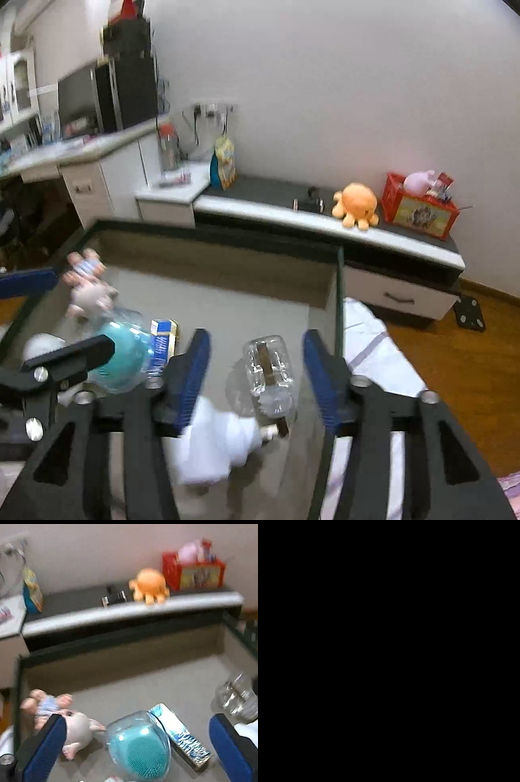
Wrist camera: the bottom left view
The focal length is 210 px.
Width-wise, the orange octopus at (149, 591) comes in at 7.0 in.
